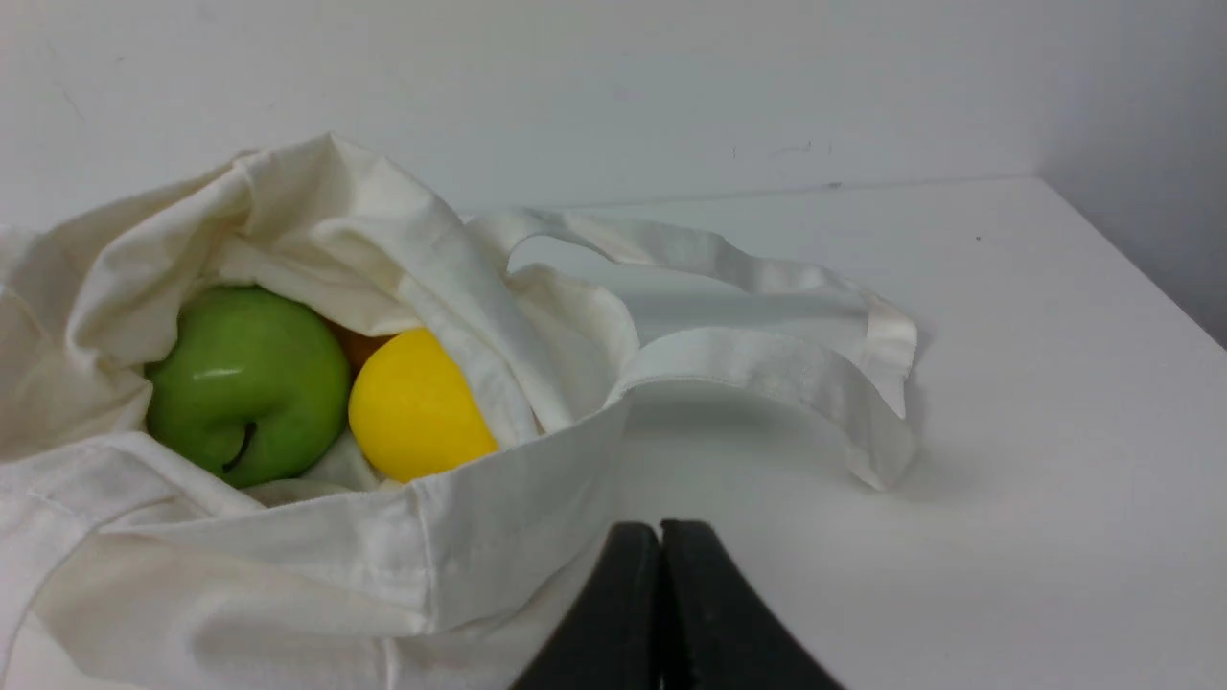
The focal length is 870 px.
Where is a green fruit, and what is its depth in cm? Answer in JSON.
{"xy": [247, 384], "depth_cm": 31.8}
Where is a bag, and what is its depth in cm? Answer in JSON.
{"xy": [317, 566], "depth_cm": 24.9}
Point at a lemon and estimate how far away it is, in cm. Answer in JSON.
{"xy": [415, 406], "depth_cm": 32.3}
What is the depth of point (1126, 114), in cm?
55.8
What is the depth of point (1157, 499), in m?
0.332
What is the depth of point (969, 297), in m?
0.459
